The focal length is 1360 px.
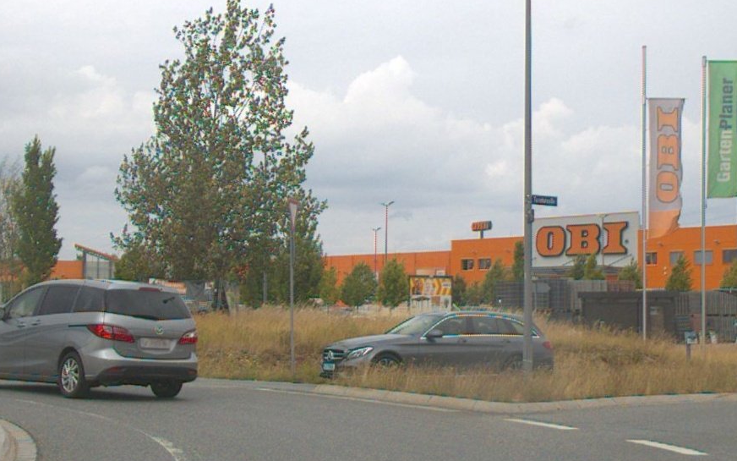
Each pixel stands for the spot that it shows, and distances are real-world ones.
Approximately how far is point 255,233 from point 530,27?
929 inches

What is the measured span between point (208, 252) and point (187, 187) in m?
2.45

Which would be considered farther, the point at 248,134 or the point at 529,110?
the point at 248,134

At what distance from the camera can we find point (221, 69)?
1755 inches

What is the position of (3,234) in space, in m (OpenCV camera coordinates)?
(-15.40, 0.17, 57.56)

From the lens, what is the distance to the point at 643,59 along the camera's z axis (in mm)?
44322

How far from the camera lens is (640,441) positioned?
47.1ft

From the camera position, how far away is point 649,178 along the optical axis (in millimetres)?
44072

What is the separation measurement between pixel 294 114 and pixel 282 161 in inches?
70.2

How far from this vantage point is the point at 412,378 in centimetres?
2215

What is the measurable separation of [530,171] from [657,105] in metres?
22.7

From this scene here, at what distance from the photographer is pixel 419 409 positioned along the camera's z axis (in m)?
19.0

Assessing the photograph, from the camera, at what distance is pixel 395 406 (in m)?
19.6

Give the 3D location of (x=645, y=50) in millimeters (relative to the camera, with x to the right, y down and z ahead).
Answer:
(8936, -5530, 44221)

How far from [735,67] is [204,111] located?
58.3ft

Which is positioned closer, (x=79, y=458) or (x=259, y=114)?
(x=79, y=458)

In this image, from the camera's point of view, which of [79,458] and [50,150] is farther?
[50,150]

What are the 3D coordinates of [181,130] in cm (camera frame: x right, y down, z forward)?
(-621, -315, 4528)

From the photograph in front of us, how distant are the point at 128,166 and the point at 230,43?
5.50 meters

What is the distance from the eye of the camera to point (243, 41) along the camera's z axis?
4682 centimetres

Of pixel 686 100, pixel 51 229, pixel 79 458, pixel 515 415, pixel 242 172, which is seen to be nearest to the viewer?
pixel 79 458

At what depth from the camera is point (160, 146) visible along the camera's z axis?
150 ft

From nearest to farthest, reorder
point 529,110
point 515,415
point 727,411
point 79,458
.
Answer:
point 79,458 < point 515,415 < point 727,411 < point 529,110
